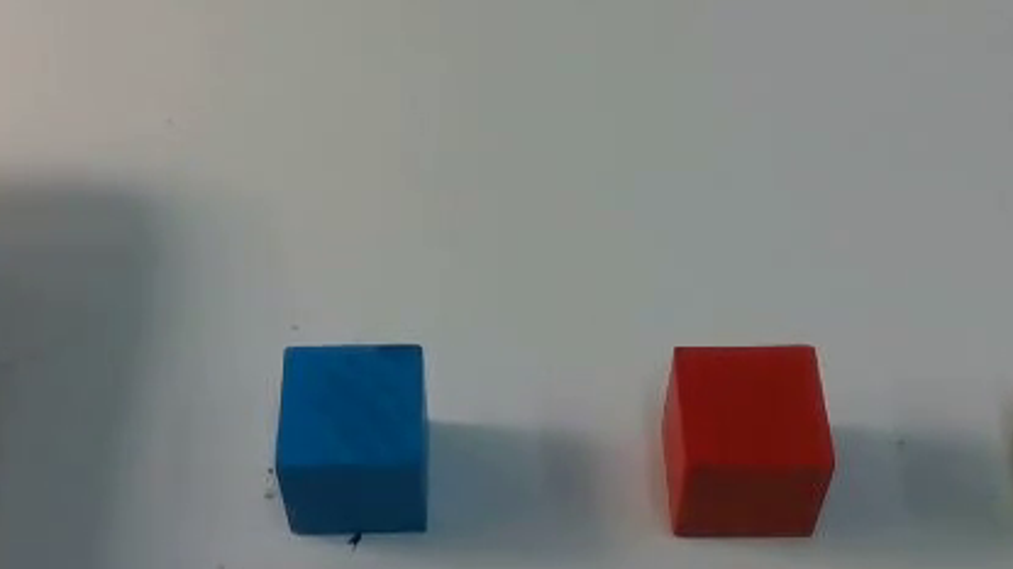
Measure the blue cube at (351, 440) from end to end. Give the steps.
Physical size ≈ 6.5 cm
Opposite edges: (351, 347), (351, 533)
Size in the image = 533 - 347 = 186 px
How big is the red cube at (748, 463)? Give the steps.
Physical size ≈ 6.6 cm
Opposite edges: (746, 349), (750, 537)
Size in the image = √((750 - 746)² + (537 - 349)²) = 188 px
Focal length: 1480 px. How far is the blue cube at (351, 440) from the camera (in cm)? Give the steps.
Distance = focal length × physical size / size in the image = 1480 × 6.5 / 186 = 51.7 cm
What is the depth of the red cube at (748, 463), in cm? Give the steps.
Distance = focal length × physical size / size in the image = 1480 × 6.6 / 188 = 52.0 cm
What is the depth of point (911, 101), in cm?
64.5
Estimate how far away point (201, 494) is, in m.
0.539
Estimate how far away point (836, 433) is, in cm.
54.5
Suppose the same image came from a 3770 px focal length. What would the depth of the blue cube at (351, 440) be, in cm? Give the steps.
Distance = focal length × physical size / size in the image = 3770 × 6.5 / 186 = 131.7 cm
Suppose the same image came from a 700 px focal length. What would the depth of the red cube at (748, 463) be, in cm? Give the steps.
Distance = focal length × physical size / size in the image = 700 × 6.6 / 188 = 24.6 cm
